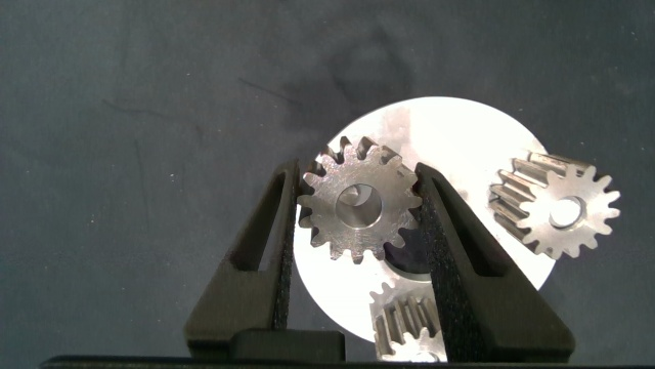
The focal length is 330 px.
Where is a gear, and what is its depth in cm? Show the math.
Position in the image: (551, 208)
Edges: (541, 252), (566, 159)
Apparent size = sqrt((566 - 541)^2 + (252 - 159)^2) = 96 px
Actual size ≈ 4.0 cm
Distance from the camera = focal length * actual size / apparent size = 330 * 4.0 / 96 = 13.8 cm
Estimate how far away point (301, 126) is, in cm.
16.1
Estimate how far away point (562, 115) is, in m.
0.16
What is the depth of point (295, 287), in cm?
18.4
